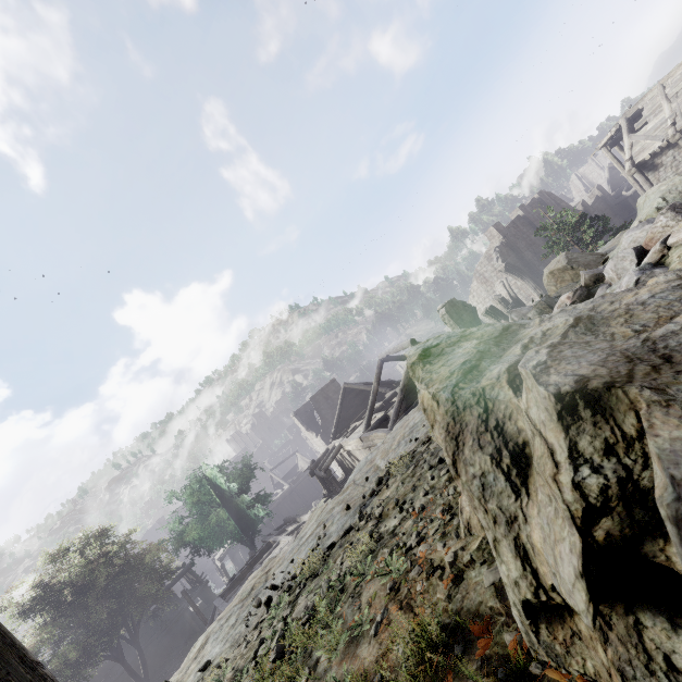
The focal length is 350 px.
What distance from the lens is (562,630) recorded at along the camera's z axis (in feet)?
4.90

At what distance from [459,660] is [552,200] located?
4651 centimetres

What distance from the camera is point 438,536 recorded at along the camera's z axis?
3.04 meters

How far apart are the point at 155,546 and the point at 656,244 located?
3269 cm

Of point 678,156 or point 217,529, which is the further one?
point 217,529

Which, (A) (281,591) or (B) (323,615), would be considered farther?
(A) (281,591)

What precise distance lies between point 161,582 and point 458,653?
35483 millimetres

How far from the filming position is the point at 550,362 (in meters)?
1.39

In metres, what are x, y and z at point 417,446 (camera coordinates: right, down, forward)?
(1.24, 1.73, 5.67)

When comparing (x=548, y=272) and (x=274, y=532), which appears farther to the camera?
(x=274, y=532)

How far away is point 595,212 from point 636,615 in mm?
51012

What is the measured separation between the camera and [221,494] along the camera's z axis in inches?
1138

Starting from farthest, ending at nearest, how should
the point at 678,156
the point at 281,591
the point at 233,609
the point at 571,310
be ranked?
1. the point at 678,156
2. the point at 233,609
3. the point at 281,591
4. the point at 571,310

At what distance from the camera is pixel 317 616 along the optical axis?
11.0 feet

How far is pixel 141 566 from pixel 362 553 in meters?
29.9

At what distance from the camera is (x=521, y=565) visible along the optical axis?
153 cm

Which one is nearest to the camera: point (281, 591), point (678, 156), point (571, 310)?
point (571, 310)

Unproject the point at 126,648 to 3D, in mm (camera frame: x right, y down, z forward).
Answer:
(-17520, 25189, 28249)

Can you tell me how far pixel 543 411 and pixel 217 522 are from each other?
32.1 meters

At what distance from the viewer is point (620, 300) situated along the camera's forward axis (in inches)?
96.3

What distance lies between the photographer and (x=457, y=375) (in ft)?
6.93

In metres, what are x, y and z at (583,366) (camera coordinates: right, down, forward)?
(0.89, 0.09, 1.28)

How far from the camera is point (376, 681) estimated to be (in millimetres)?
2029
